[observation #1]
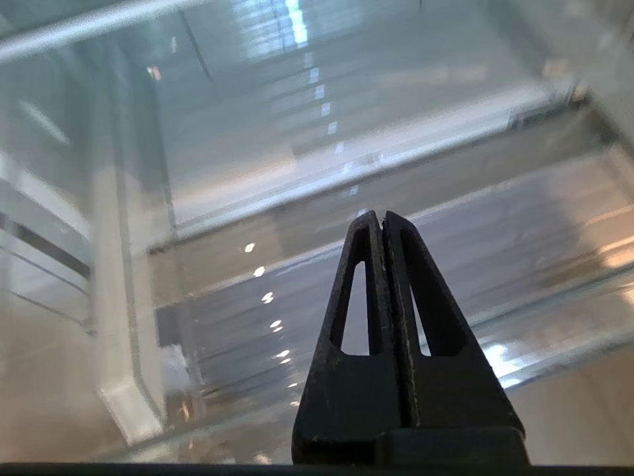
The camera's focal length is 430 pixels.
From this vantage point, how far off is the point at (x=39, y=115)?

Approx. 35.0 cm.

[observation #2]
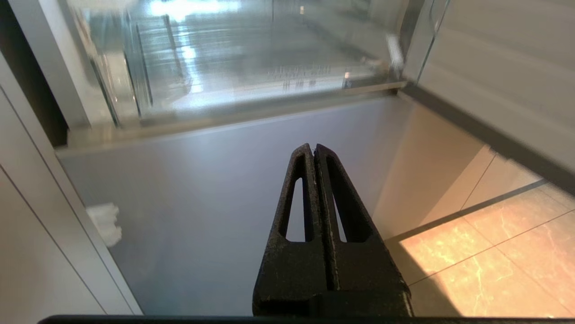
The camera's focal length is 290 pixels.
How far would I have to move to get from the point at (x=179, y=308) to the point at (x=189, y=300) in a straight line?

Approx. 3.1 cm.

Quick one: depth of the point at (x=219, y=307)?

Approx. 77.0 cm.

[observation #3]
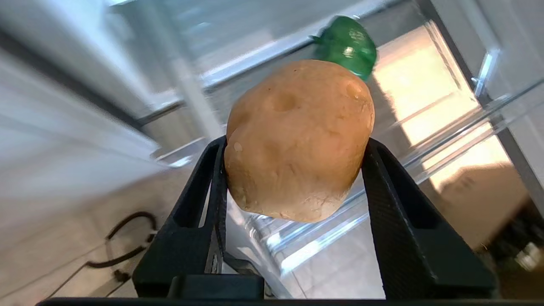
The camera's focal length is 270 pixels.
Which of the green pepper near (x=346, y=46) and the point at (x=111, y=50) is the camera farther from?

The green pepper near (x=346, y=46).

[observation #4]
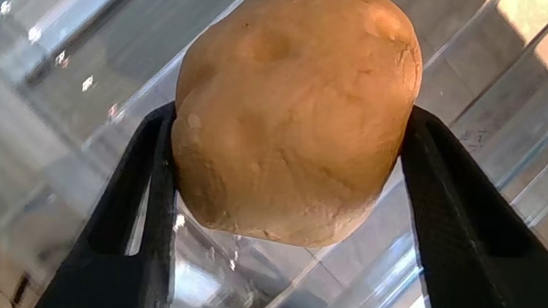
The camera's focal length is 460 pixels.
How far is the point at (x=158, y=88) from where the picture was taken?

Approx. 32.6 cm.

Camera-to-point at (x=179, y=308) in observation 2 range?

Approx. 69.3 cm.

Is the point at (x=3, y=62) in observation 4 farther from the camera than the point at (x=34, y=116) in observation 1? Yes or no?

No.

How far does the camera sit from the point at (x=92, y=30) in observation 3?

Approx. 24.7 cm.

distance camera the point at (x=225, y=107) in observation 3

Approx. 41.6 cm.

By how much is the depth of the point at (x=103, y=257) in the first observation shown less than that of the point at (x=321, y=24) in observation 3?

12.4 cm.

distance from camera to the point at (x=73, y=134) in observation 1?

Approx. 37.3 cm.

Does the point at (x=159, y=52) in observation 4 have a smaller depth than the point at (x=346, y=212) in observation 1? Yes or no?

Yes.

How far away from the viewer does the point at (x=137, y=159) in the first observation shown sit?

Approx. 41.0 cm.

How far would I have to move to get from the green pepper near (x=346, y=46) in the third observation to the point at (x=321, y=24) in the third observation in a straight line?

Approx. 12.4 cm.

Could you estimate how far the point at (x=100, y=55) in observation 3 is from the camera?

Approx. 27.9 cm.

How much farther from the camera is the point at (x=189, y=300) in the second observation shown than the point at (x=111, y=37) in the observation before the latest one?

43.1 cm.

